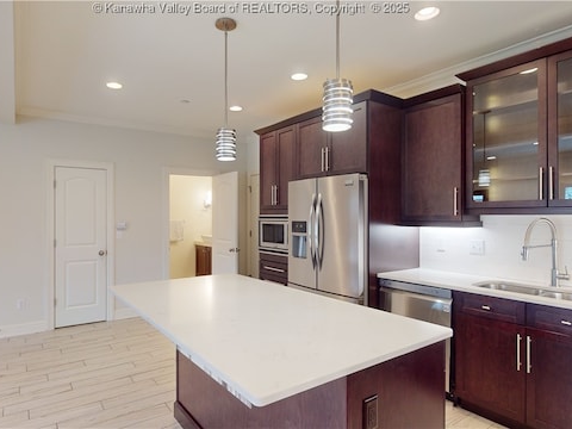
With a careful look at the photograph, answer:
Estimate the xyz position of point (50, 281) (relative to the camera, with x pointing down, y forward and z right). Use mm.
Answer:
(834, 4273, -2915)

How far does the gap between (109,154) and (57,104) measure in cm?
91

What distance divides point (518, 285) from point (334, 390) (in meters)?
2.18

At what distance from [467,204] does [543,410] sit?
1.40 metres

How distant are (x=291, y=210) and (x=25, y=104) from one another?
323 cm

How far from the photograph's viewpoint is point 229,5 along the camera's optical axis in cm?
221

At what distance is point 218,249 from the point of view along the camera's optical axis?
5.33m

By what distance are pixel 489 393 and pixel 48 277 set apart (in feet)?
15.1

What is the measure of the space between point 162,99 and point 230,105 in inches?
30.0

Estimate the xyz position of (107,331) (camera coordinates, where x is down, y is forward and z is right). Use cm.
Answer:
(144, 429, -218)

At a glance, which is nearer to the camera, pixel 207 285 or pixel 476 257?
pixel 207 285

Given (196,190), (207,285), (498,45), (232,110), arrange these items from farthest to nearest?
(196,190)
(232,110)
(498,45)
(207,285)

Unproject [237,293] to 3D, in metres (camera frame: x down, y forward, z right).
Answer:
(0.49, 2.27, -0.31)

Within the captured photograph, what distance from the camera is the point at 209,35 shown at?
2.53 meters

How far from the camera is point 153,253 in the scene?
507cm

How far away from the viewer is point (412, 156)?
3287 mm

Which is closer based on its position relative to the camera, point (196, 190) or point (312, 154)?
point (312, 154)

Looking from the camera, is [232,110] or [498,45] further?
[232,110]

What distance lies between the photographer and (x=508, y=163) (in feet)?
9.24

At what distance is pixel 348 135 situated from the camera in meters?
3.27

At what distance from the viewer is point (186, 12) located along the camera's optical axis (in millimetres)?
2249

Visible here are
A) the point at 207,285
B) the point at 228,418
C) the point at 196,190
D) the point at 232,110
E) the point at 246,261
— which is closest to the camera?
the point at 228,418

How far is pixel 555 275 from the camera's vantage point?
271 cm
